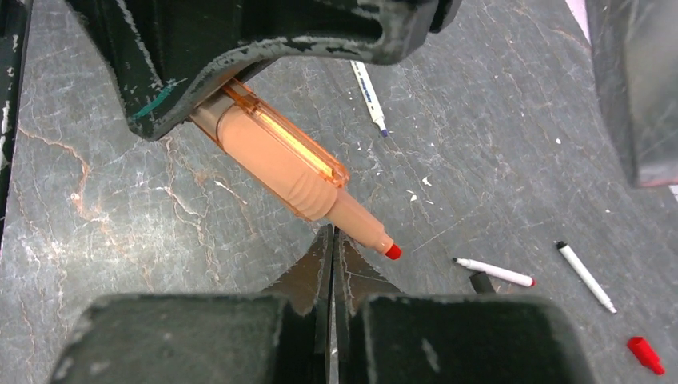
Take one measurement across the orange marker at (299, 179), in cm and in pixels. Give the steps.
Physical size ≈ 2.4 cm
Opposite edges: (282, 200), (325, 151)
Size in pixels = √((325 - 282)² + (200 - 151)²) = 65 px
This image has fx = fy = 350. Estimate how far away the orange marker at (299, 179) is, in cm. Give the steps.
Distance = focal length · physical size / size in pixels = 350 · 2.4 / 65 = 12.9 cm
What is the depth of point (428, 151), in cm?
36.7
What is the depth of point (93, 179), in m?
0.27
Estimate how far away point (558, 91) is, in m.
0.46
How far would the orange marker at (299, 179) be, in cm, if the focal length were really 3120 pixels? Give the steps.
Distance = focal length · physical size / size in pixels = 3120 · 2.4 / 65 = 115.2 cm
